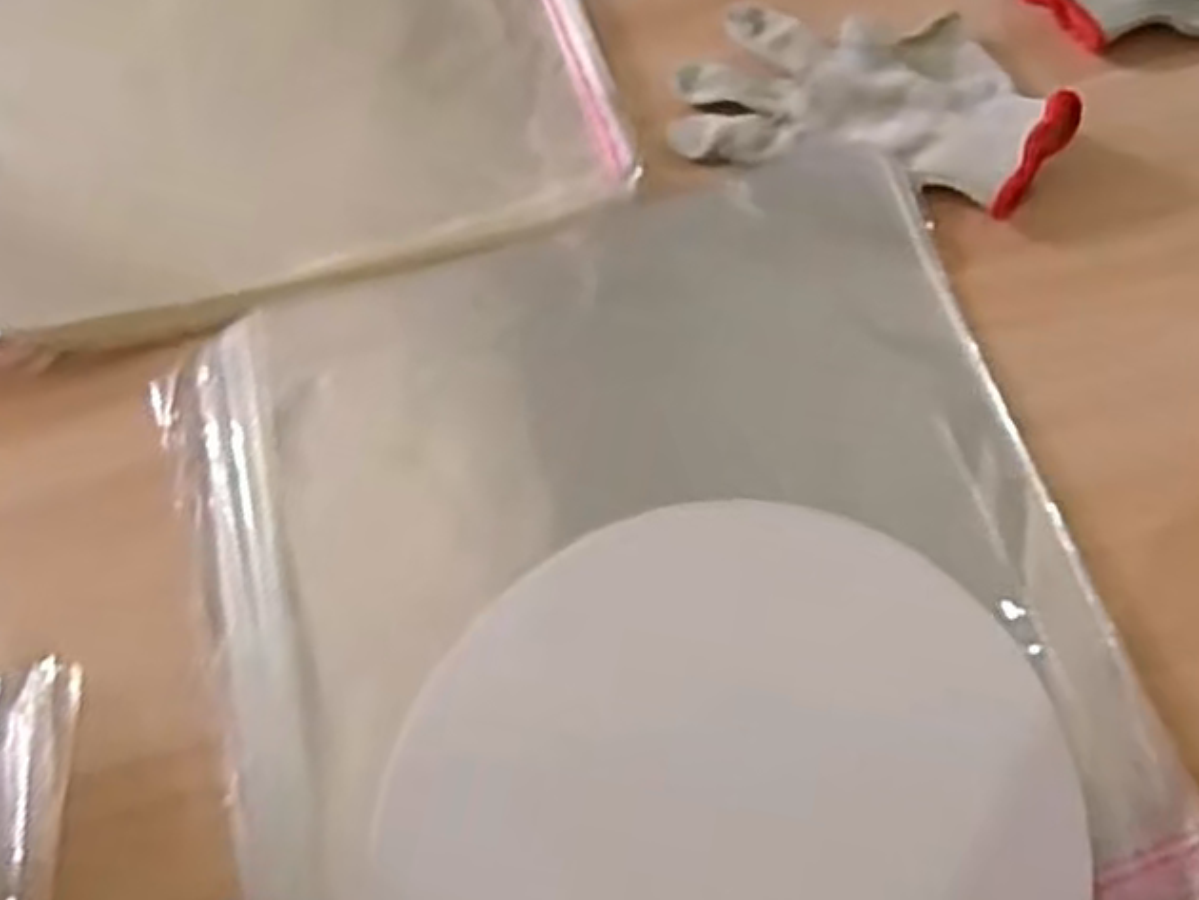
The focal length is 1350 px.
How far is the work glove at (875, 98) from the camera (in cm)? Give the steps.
Opposite edges: (688, 65), (1074, 137)
Physical size ~ 19.0 cm
Apparent size = sqrt((1074 - 688)**2 + (137 - 65)**2) = 393 px
Distance = focal length * physical size / apparent size = 1350 * 19.0 / 393 = 65.3 cm
